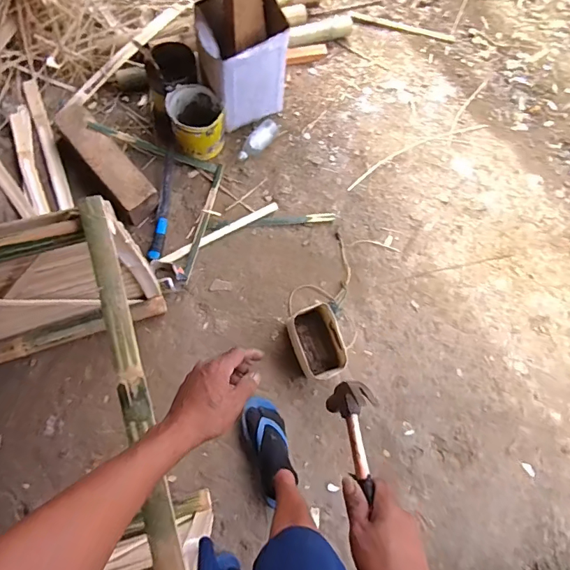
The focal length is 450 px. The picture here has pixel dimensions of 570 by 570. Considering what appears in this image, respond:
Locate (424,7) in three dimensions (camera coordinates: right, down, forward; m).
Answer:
(0.591, -1.182, 1.846)

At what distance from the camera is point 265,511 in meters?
1.208

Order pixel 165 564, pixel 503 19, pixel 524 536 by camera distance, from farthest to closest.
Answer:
1. pixel 503 19
2. pixel 524 536
3. pixel 165 564

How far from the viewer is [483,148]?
1629 millimetres

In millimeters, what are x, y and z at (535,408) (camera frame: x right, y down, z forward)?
(739, 361, 1418)

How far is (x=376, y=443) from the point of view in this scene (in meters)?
1.313

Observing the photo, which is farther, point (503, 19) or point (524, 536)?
point (503, 19)

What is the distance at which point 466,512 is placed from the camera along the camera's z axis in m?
1.306

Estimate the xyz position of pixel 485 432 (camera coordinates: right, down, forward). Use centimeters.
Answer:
(57.3, 41.7, 136.8)

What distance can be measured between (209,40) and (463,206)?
3.245 feet

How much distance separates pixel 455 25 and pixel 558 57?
1.419 feet

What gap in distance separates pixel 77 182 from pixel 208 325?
674 millimetres

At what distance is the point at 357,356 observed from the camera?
4.419ft

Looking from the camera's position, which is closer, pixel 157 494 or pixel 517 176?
pixel 157 494

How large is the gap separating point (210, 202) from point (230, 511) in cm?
88.4

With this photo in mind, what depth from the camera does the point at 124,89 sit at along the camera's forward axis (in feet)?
4.972

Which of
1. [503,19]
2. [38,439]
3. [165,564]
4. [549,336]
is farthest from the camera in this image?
[503,19]

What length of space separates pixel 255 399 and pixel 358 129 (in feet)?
3.217

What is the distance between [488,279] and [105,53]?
5.001 ft

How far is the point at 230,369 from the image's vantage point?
21.02 inches

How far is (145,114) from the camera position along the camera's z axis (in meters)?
1.500

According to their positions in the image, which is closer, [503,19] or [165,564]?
[165,564]

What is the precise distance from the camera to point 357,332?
1.367 metres
